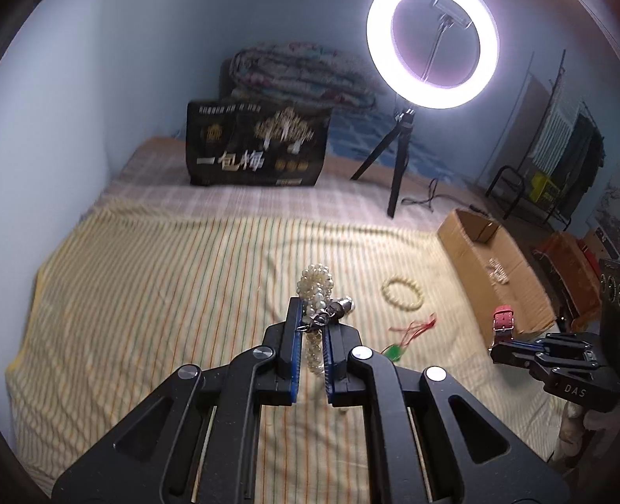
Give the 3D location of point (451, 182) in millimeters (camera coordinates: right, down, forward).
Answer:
(497, -240, 721)

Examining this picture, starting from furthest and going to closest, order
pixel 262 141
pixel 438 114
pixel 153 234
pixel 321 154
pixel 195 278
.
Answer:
pixel 438 114 > pixel 321 154 > pixel 262 141 > pixel 153 234 > pixel 195 278

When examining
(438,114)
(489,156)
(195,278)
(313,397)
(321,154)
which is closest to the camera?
(313,397)

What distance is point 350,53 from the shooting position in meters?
0.81

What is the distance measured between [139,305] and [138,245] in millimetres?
91

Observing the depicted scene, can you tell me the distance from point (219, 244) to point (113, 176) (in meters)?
0.30

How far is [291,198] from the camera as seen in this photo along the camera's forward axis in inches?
15.88

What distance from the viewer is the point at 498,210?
1.56m

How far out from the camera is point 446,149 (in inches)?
65.32

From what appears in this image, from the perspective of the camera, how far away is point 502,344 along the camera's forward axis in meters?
0.15

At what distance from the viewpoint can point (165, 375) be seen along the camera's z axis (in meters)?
0.17

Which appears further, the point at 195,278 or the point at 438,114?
the point at 438,114

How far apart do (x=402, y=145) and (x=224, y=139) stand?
1.013 feet

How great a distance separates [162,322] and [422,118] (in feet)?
6.39

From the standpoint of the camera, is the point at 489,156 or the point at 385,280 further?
the point at 489,156

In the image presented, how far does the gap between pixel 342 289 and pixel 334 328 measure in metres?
0.20

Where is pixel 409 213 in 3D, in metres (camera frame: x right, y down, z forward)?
(0.202, -0.077, 0.460)

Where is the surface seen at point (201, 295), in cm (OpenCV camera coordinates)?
(-11.7, 4.8, 24.0)

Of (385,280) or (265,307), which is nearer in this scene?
(265,307)

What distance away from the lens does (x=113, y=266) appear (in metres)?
0.22

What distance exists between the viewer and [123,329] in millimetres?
185

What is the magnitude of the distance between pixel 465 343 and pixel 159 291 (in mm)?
389

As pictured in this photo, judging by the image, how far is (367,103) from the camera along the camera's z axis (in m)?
0.99
